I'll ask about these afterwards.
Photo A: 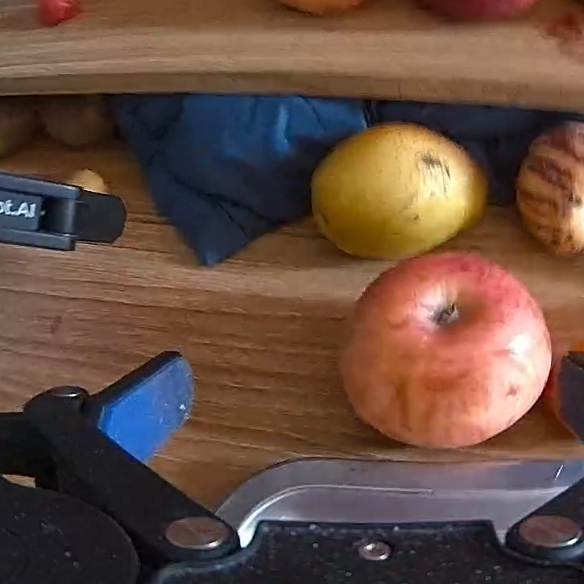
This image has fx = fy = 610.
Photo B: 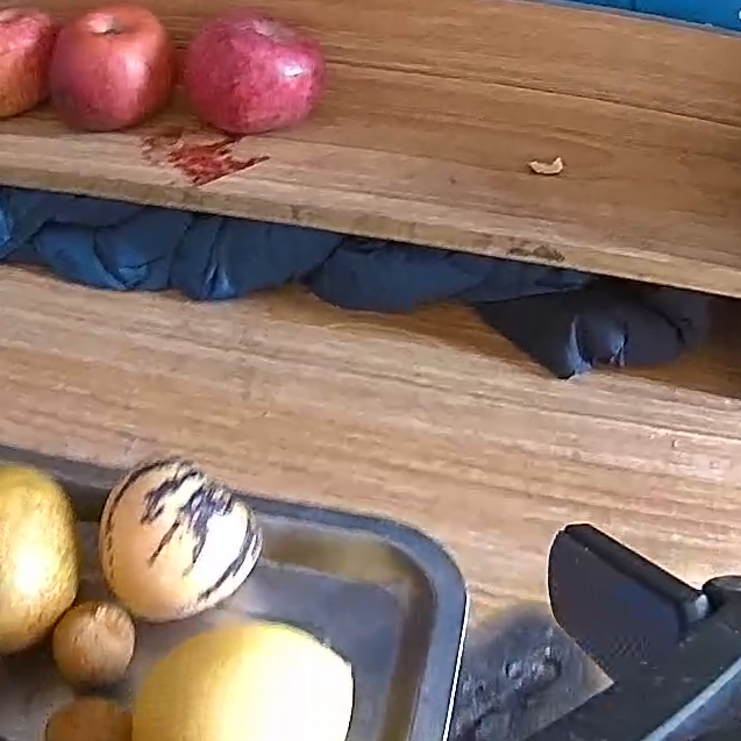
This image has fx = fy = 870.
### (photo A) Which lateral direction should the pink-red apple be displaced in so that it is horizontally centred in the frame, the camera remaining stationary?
left

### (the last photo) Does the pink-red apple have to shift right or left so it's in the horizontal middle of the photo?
right

